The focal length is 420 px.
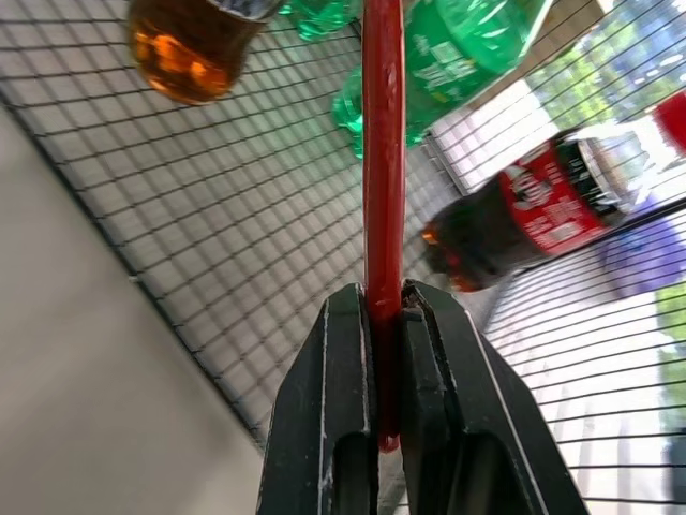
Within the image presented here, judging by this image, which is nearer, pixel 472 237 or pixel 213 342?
pixel 213 342

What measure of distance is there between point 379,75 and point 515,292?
0.29 meters

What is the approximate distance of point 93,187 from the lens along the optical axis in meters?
0.17

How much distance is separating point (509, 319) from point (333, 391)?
276mm

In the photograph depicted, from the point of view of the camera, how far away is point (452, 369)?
0.07 metres

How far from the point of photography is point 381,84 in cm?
7.8

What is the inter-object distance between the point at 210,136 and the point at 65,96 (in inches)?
2.46

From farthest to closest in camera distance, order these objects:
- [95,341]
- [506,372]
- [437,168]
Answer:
[437,168], [95,341], [506,372]

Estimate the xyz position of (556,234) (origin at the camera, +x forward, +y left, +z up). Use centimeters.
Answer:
(22.4, -11.6, 1.2)

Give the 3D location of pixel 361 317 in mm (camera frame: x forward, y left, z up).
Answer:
(80, -4, -11)

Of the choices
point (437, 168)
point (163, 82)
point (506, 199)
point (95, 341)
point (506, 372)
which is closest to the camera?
point (506, 372)

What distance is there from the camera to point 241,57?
190 mm

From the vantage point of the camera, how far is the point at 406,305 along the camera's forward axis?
87mm

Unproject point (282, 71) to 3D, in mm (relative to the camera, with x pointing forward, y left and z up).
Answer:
(264, 35, 116)

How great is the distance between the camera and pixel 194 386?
0.529 ft

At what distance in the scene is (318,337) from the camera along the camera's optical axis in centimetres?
7.4

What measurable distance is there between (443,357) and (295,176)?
0.610 ft

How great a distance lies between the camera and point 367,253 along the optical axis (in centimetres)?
8.2

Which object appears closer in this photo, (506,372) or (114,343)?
(506,372)

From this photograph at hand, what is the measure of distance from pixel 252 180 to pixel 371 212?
150 millimetres

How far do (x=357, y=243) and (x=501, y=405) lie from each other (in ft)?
0.63

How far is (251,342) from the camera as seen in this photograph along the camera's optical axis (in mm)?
184

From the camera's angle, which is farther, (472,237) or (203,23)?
(472,237)
